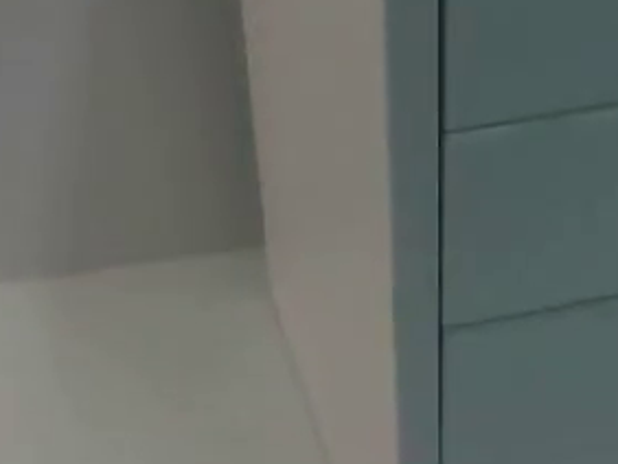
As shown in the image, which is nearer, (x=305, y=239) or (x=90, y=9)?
(x=305, y=239)

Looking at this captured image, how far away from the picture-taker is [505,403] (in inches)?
18.54

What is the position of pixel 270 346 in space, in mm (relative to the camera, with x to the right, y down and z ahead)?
(-20, 60, 708)

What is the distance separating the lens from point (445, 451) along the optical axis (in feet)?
1.566

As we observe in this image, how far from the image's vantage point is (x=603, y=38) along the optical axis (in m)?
0.387

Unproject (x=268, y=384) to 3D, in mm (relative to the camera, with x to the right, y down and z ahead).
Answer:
(-21, 77, 684)

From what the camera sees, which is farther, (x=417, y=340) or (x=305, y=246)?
(x=305, y=246)

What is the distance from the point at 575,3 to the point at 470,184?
0.206 feet

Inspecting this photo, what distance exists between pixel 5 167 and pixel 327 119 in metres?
0.293

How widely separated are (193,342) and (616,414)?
0.284 meters

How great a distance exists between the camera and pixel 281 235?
645 millimetres

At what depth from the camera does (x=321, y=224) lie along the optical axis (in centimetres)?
53.3

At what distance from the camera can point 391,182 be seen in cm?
39.7

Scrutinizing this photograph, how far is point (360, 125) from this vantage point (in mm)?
422

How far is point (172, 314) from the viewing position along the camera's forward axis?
0.733 m

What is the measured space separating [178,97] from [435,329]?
0.315 meters

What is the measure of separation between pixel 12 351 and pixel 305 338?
168mm

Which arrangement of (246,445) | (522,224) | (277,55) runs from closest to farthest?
1. (522,224)
2. (277,55)
3. (246,445)

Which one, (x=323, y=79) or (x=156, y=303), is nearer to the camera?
(x=323, y=79)

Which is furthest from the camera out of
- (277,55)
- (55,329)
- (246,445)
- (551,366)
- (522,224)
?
(55,329)

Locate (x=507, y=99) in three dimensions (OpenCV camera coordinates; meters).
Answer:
(0.057, -0.039, 0.390)

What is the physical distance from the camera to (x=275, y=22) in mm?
549

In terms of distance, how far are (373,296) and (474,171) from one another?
71mm
